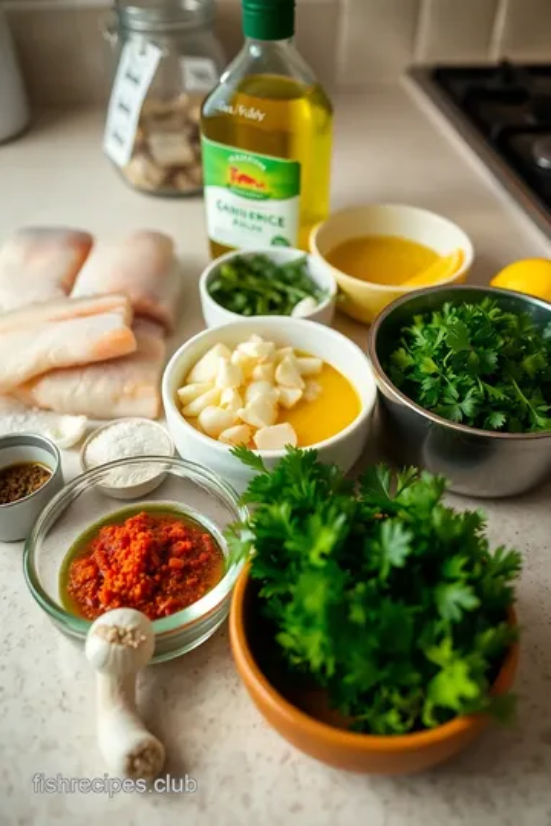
how far away is the white ceramic bowl near (282, 338) from the glass bowl of red paste near (138, 552) approximately 202 mm
Which is closest to the camera between the white ceramic bowl near (282, 338) and the glass bowl of red paste near (138, 552)? the glass bowl of red paste
How far is the yellow ceramic bowl near (386, 225) from me, looking through this camera? approximately 908 mm
How far away does the raw white fish fillet near (107, 383) sit from the point where this was shot? approximately 779 mm
What is the depth value of the surface at (114, 334)? approximately 782 mm
Determine whether the terracotta bowl near (328, 724) or the surface at (143, 167) is closer to the camera. the terracotta bowl near (328, 724)
the camera and the surface at (3, 294) less than 500 mm apart? Reply YES or NO. NO
